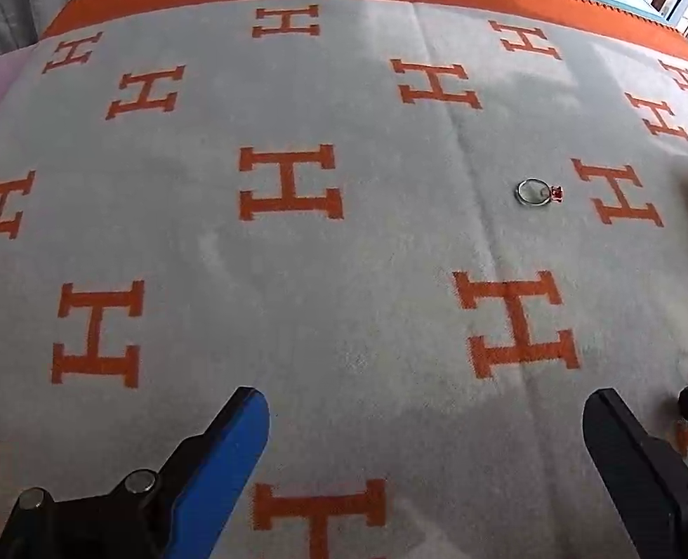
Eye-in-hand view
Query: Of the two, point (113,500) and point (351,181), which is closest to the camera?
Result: point (113,500)
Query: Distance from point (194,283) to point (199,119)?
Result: about 9.7 centimeters
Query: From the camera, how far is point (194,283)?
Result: about 16.8 centimeters
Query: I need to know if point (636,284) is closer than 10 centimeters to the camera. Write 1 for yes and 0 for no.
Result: 0
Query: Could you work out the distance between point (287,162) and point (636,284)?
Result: about 17.7 centimeters
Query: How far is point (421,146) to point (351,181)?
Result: about 4.2 centimeters
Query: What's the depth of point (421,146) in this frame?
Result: about 20.4 centimeters
